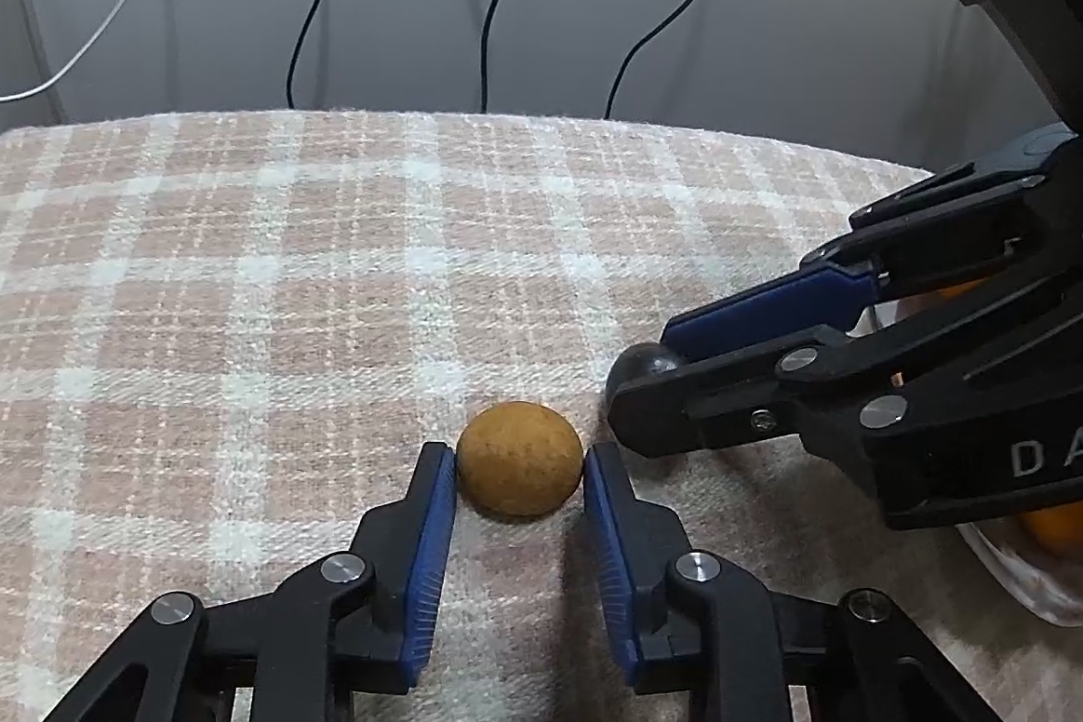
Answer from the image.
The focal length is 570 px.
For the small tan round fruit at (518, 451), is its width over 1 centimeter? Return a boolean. True
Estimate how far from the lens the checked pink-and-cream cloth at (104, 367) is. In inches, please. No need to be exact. 5 inches.
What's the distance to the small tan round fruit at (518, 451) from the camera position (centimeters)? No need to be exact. 11 centimeters.
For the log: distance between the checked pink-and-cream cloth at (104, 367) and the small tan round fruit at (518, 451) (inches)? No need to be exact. 4 inches.
